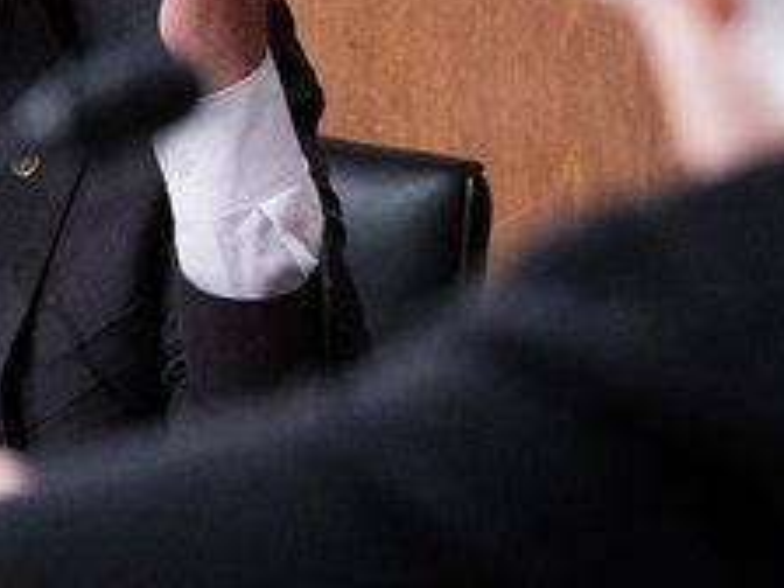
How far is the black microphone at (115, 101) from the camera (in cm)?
283.6
